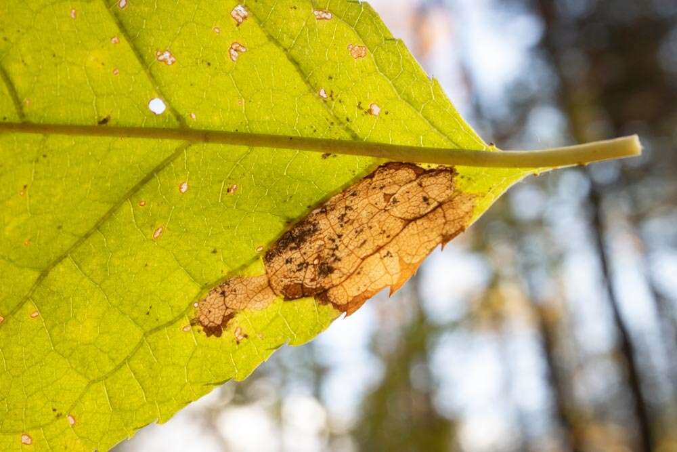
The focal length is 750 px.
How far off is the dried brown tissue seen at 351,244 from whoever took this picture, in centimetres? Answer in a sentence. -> From the viewpoint of this photo, the dried brown tissue seen at 351,244 is 8.6 centimetres away.
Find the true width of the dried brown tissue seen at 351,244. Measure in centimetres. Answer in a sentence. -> Width-wise, the dried brown tissue seen at 351,244 comes in at 1.2 centimetres.
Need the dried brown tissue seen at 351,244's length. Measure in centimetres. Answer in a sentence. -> In the real world, the longest dimension of the dried brown tissue seen at 351,244 is about 3.5 centimetres.
